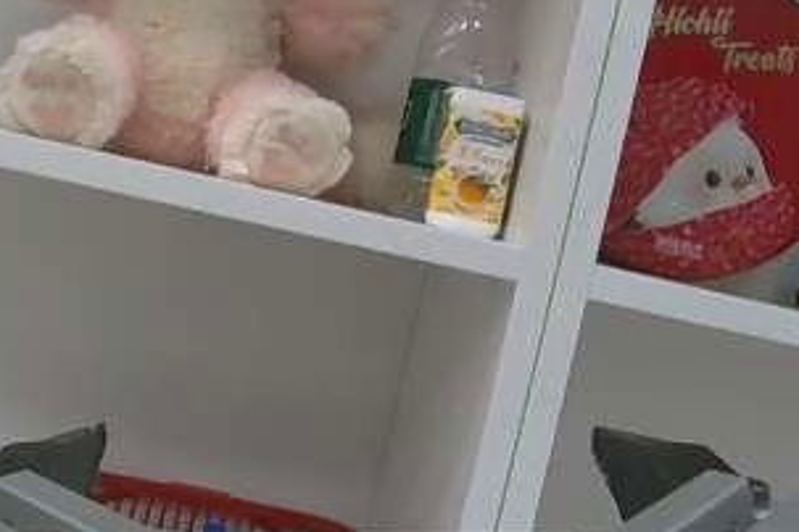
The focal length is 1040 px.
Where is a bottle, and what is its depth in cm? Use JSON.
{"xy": [462, 46], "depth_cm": 62.7}
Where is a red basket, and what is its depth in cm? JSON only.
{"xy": [175, 506], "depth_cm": 76.1}
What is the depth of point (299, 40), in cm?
66.1
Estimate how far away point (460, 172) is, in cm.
57.5
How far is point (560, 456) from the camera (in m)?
0.788
